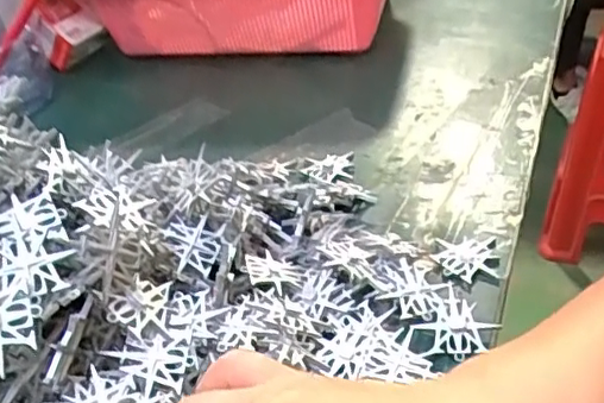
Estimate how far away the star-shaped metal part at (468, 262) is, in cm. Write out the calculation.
Opposite edges: (430, 257), (499, 257)
True size: about 3.8 cm
Size in the image = 499 - 430 = 69 px
Focal length: about 680 px
Depth = focal length * true size / size in the image = 680 * 3.8 / 69 = 37.4 cm
